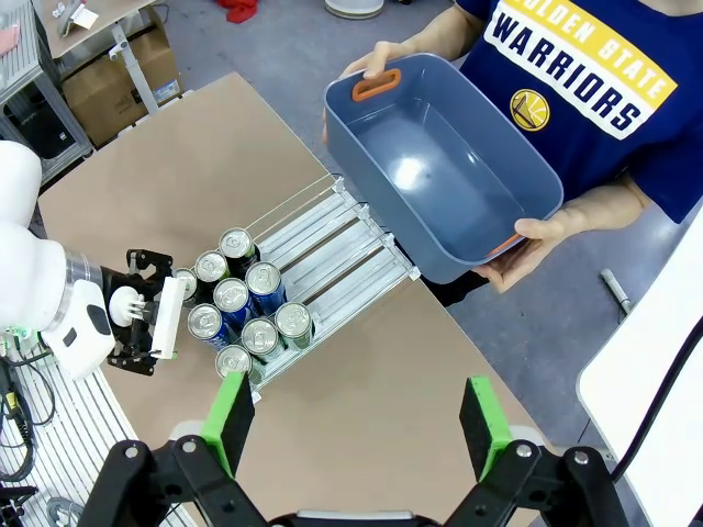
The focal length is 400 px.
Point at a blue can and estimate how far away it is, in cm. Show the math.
Position in the image: (265, 284)
Endpoints: (251, 294), (282, 281)
Apparent size = √((282 - 251)² + (294 - 281)²) = 34 px
Actual size ≈ 4.8 cm
Depth = focal length · actual size / apparent size = 400 · 4.8 / 34 = 56.5 cm
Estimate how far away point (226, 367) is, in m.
0.517
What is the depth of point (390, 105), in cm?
57.6
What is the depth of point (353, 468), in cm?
60.9
